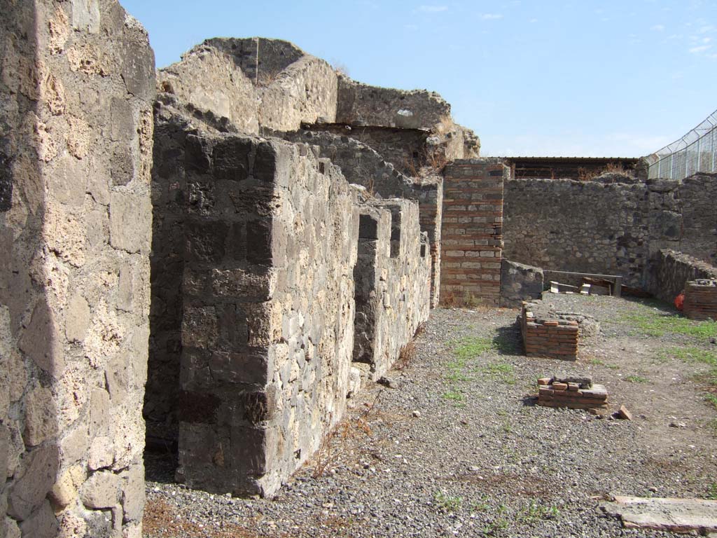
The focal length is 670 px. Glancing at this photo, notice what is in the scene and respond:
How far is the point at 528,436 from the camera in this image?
5168 millimetres

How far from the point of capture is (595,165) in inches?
907

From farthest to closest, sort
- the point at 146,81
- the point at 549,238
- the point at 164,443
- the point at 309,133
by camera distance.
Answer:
the point at 549,238 → the point at 309,133 → the point at 164,443 → the point at 146,81

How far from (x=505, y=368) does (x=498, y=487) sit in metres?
3.43

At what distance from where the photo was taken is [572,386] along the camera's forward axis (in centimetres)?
605

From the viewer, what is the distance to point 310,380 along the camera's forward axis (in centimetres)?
422

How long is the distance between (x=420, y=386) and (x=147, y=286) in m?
4.47

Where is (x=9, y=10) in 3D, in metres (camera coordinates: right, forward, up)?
(-0.84, 1.61, 0.62)

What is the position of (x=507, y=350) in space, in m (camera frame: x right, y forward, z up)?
(1.89, 8.47, -1.03)

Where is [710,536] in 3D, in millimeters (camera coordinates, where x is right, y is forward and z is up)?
(1809, 3451, -1377)

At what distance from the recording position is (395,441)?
15.8 feet

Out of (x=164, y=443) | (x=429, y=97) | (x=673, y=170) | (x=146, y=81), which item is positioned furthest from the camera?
(x=673, y=170)

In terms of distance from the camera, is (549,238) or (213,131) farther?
(549,238)

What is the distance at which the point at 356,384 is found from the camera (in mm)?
5871

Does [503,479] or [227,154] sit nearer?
[227,154]

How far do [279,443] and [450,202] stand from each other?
9.99 meters

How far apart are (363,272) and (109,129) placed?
4.32 m

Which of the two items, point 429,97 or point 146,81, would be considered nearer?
point 146,81

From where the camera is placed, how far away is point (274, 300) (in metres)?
3.50

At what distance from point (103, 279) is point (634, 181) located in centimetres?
1908

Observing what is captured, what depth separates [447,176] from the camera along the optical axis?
13.1 meters

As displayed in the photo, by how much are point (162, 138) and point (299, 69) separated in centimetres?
1117

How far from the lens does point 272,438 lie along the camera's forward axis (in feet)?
11.6
